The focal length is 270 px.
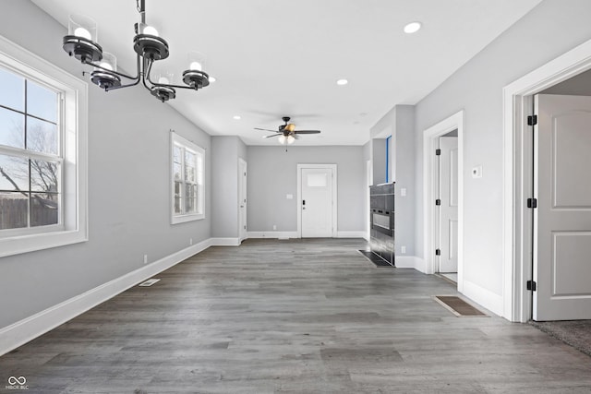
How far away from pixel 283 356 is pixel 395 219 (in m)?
3.23

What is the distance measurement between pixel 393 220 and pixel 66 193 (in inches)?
172

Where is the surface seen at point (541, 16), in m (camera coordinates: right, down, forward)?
(1.93, -1.42, 2.08)

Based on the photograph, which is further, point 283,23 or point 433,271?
point 433,271

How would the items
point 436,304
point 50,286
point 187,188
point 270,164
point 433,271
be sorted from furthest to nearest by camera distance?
point 270,164 → point 187,188 → point 433,271 → point 436,304 → point 50,286

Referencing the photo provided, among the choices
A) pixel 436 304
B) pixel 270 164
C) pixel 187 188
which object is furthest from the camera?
pixel 270 164

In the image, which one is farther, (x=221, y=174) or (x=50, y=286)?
(x=221, y=174)

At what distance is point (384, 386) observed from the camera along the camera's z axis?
1593 mm

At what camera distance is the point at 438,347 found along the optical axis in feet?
6.57

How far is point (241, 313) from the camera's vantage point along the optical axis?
8.60 ft

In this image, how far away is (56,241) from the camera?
2.31 metres

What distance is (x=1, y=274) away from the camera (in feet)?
6.21

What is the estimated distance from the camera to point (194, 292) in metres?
3.23

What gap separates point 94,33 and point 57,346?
2.21m

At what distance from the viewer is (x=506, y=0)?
81.7 inches

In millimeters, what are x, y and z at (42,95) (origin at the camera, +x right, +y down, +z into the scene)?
(-2208, -885, 2320)

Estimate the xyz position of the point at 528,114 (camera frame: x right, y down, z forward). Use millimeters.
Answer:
(2067, -728, 2361)

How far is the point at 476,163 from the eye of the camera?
2.91 metres

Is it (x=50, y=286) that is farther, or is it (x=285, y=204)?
(x=285, y=204)

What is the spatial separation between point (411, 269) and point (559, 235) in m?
2.15

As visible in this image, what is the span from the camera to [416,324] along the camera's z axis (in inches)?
93.5

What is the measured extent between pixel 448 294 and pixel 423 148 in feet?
6.96

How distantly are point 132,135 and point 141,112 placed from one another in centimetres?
41
